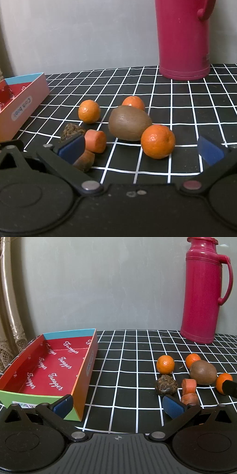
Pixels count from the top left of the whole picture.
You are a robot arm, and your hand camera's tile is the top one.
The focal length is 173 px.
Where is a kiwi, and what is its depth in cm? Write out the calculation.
Pixel: (129, 123)
Endpoints: (123, 140), (135, 107)
Apparent size = √((135 − 123)² + (140 − 107)²) = 35 px
Real size ≈ 4.8 cm
Depth = focal length × real size ÷ apparent size = 173 × 4.8 ÷ 35 = 23.7 cm
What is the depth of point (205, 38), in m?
0.351
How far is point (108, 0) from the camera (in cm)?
43.9
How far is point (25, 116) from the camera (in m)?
0.299
